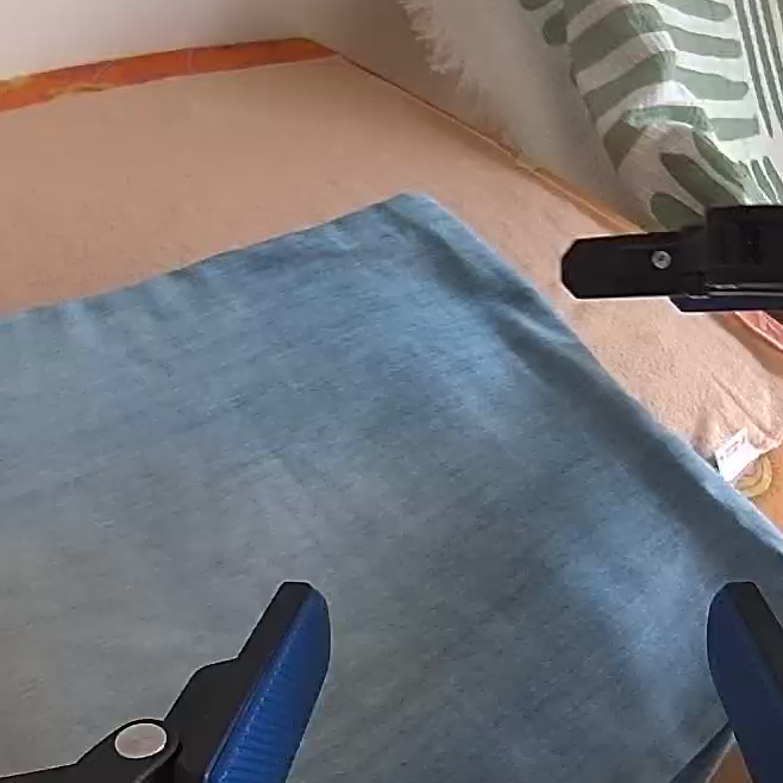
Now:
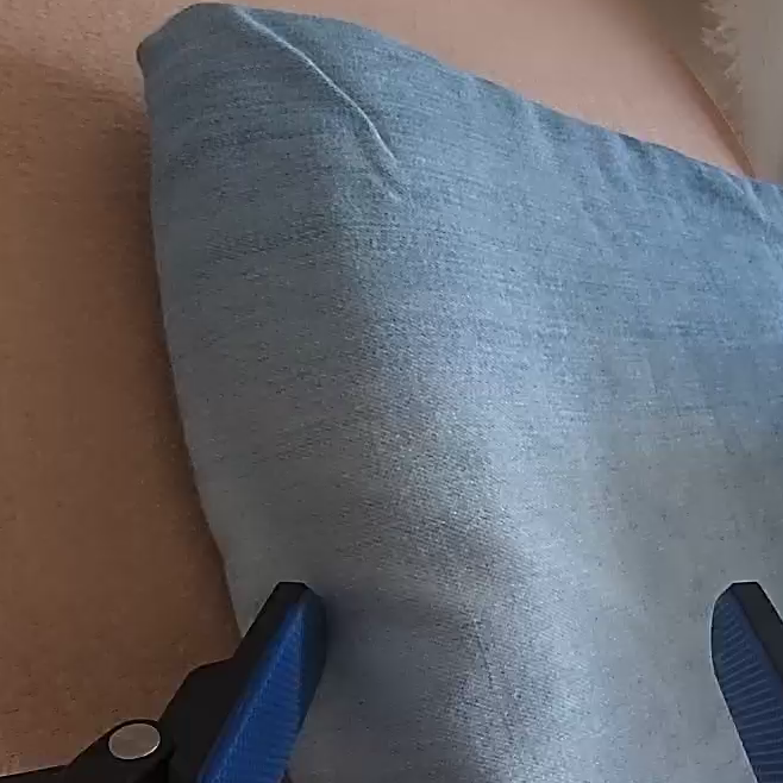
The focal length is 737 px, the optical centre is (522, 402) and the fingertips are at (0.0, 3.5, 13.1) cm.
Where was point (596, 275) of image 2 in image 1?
[136, 405]
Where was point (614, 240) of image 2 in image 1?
[160, 366]
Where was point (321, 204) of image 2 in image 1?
out of view
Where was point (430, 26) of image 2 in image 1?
[100, 243]
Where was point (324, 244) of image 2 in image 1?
out of view
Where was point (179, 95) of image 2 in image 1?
out of view
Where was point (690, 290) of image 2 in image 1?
[250, 363]
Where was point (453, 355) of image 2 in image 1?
[5, 528]
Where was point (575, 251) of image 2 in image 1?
[115, 398]
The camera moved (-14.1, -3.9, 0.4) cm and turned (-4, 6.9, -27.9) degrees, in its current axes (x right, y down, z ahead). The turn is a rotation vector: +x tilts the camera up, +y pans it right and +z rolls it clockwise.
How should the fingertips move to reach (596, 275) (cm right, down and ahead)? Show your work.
Same point in image 1: (136, 405)
Lens distortion: too large to triangulate
Estimated depth ≈ 17.6 cm
Right of the camera = (x − centre x) × depth ÷ focal length = (596 − 522) × 17.6 ÷ 737 = 1.8 cm
Down from the camera = (y − centre y) × depth ÷ focal length = (275 − 402) × 17.6 ÷ 737 = -3.0 cm
Offset = (right, down, depth) − fingertips = (1.8, -3.0, 17.6) − (0.0, 3.5, 13.1) = (1.8, -6.5, 4.5) cm
Between the fingers? no
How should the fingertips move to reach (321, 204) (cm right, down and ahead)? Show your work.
Same point in image 1: out of view, so can't triangulate
Estimated depth ≈ 12.6 cm
Right of the camera ≈ -3.6 cm
Down from the camera ≈ -3.6 cm
Offset = (right, down, depth) − fingertips = (-3.6, -3.6, 12.6) − (0.0, 3.5, 13.1) = (-3.6, -7.1, -0.5) cm
Between the fingers? no
